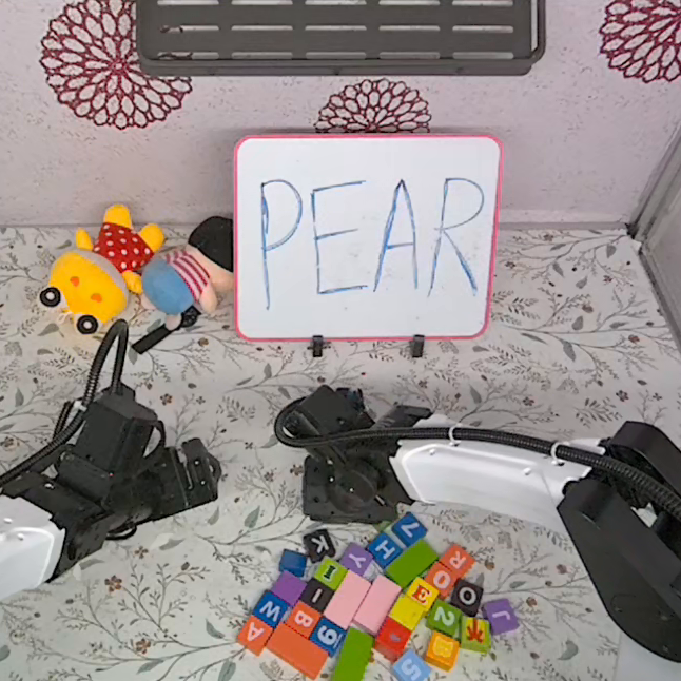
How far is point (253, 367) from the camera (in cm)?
107.7
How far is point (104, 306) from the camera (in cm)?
107.4
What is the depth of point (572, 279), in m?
1.176
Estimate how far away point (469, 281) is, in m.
1.058
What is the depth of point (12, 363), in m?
1.077
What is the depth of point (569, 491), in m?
0.517
